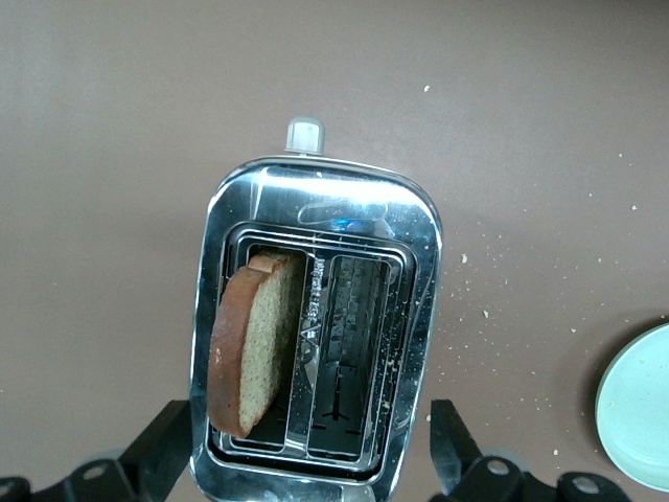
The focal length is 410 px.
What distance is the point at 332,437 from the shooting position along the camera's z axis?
0.288m

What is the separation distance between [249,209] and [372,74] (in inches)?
9.34

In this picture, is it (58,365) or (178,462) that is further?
(58,365)

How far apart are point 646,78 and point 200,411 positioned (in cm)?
50.0

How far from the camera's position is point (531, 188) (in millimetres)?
416

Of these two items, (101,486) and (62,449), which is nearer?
(101,486)

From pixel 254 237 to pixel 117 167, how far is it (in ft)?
0.867

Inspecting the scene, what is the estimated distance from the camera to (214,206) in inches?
9.62

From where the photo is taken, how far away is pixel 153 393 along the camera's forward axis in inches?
18.19

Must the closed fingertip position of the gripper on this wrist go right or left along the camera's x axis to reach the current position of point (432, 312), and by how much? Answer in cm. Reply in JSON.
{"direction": "right", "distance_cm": 6.9}

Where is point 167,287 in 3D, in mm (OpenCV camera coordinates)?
(-186, 34, 441)

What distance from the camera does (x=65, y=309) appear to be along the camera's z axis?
1.471 ft

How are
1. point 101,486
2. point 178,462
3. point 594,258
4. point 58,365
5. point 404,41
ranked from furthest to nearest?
point 58,365 > point 594,258 > point 404,41 > point 178,462 > point 101,486

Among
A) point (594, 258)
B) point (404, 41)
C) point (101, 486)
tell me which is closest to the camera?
point (101, 486)

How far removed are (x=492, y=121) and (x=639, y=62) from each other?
0.150m

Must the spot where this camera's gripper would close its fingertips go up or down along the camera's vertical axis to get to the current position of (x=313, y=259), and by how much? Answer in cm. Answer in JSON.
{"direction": "up", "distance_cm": 6.0}

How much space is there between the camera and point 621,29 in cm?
39.0

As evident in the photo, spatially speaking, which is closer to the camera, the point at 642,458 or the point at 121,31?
the point at 121,31

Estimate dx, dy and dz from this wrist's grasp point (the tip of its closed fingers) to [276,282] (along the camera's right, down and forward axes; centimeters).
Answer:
(-2.8, -4.5, 8.6)

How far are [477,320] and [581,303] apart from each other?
113mm

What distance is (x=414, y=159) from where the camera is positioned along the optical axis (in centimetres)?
41.4

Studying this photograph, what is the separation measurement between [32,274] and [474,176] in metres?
0.488

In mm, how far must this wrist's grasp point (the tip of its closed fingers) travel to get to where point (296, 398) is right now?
103

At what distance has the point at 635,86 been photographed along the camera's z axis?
1.307ft

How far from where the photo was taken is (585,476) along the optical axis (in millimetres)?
97

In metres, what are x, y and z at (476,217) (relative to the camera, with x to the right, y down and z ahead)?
(0.144, -0.040, 0.422)

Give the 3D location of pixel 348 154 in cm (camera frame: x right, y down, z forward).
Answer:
(1.1, -10.4, 41.5)
